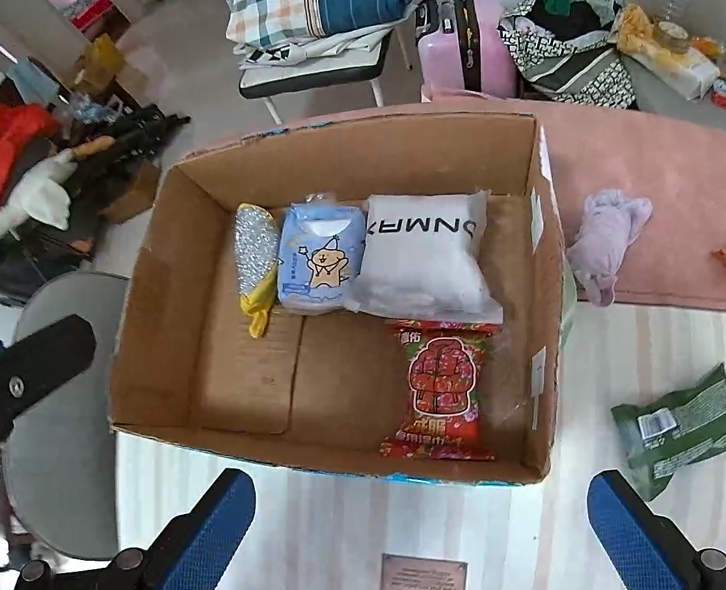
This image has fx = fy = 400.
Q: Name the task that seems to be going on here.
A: packing or unpacking a box
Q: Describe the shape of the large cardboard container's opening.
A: roughly rectangular
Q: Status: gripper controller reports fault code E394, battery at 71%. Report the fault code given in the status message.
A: The fault code is E394.
Q: What's the spatial distance between the cartoon bear seen at <319, 268> and the pink suitcase seen at <462, 43>? Reply in plain English.
A: Approximately 0.746 meters.
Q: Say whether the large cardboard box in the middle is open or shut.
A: The large cardboard box is open.
Q: What's the z-distance of the crinkly red floral packet seen at <440, 391> from the camera? Reply in plain English.
A: Estimated at 0.269 meters.
Q: How far away from the viewer does the pink suitcase seen at <462, 43> sit? Reply in plain English.
A: Maybe 0.771 meters.
Q: Based on this photo, what's the distance between the striped cloth seen at <553, 567> and the green pouch seen at <677, 424>? Reply in plain English.
A: Somewhere around 0.152 meters.
